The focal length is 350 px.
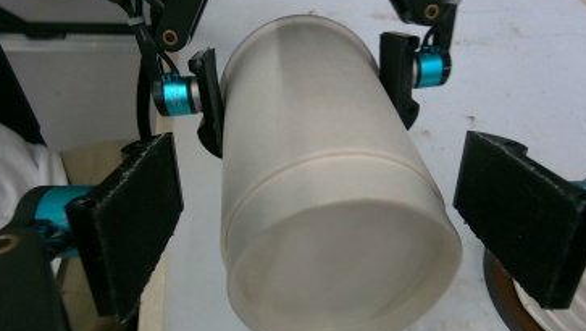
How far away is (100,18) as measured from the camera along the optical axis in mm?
1393

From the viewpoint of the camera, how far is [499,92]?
13.38 inches

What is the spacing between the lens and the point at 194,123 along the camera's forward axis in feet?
0.957

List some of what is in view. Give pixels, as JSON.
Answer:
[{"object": "cup wall", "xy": [328, 220]}]

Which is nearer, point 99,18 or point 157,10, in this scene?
point 157,10

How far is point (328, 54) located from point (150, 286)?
173mm

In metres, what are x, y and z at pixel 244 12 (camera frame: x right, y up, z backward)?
(-0.055, 0.173, -0.396)

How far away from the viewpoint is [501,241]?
0.083 meters

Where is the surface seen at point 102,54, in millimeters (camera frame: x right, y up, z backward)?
(-691, 404, -1266)

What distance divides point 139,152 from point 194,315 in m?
0.150

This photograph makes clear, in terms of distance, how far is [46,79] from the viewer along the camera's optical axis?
1162 mm

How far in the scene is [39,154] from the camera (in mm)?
335

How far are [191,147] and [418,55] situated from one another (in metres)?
0.191

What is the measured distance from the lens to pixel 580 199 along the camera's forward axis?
0.063 metres

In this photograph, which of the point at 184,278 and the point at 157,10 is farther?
the point at 184,278

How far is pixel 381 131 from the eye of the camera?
0.085 meters

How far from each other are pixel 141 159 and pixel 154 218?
0.60 inches

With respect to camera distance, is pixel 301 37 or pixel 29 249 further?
pixel 301 37
